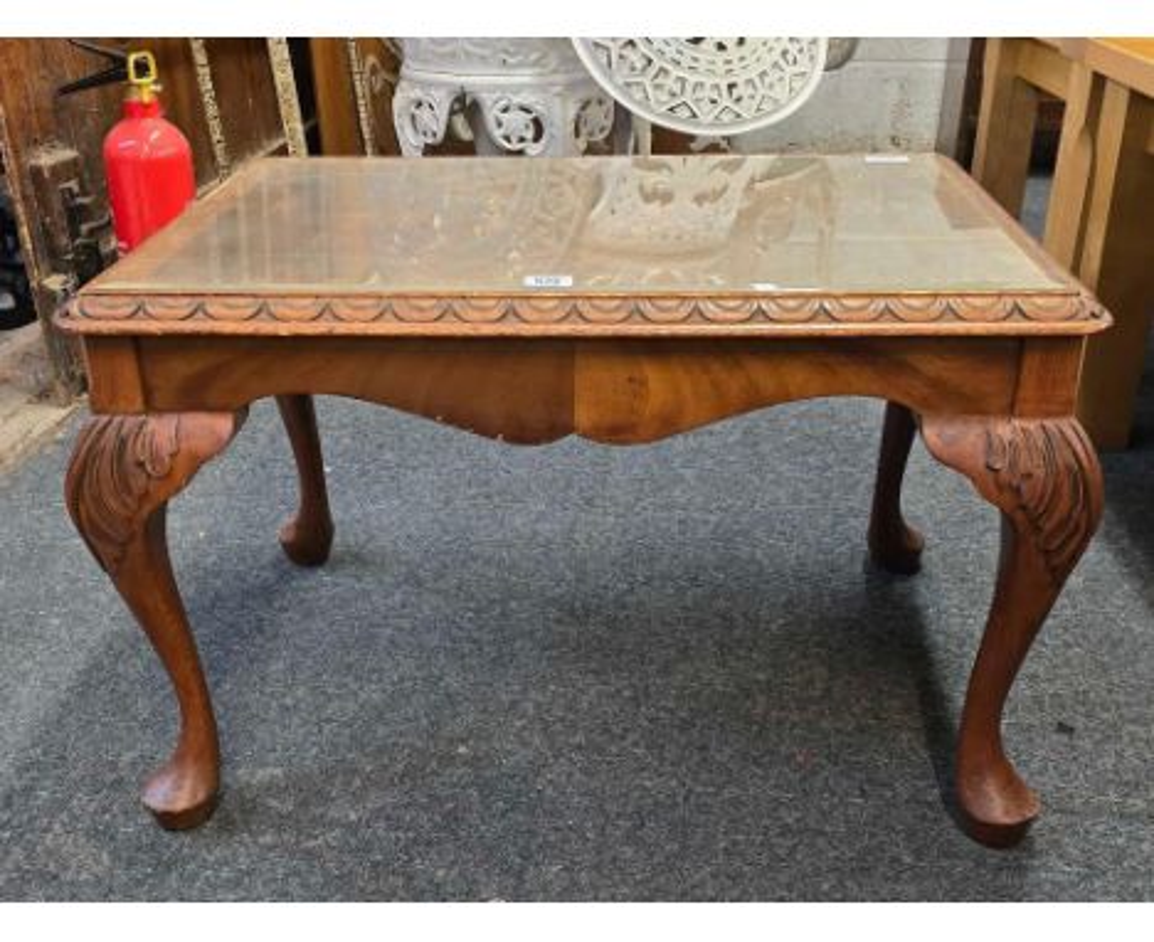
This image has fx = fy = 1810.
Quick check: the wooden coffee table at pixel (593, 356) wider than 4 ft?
no
